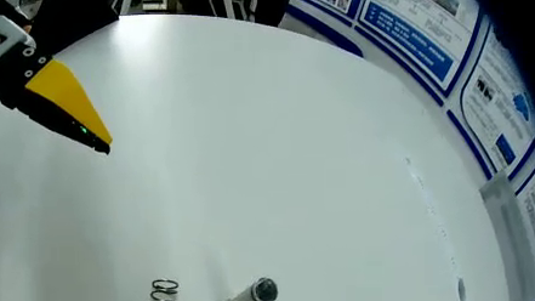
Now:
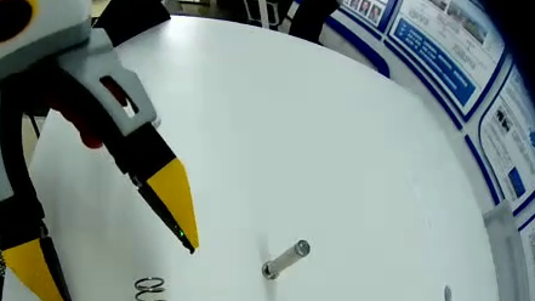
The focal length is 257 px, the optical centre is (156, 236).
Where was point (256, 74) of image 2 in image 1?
[212, 62]
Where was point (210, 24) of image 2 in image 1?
[163, 20]
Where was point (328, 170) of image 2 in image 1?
[307, 162]
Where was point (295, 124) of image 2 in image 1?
[260, 111]
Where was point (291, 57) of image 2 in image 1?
[255, 43]
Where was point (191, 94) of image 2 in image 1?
[128, 91]
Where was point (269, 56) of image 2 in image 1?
[229, 44]
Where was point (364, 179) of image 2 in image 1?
[354, 168]
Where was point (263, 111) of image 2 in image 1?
[219, 100]
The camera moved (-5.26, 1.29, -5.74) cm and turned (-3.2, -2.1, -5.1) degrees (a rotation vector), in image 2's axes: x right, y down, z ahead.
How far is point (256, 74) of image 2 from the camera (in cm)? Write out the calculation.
Match in image 1: (212, 62)
Lens distortion: too large to triangulate
Depth by eye ~ 33.4 cm
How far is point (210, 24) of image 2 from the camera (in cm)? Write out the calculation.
Match in image 1: (163, 20)
Lens distortion: too large to triangulate
Depth by eye ~ 43.2 cm
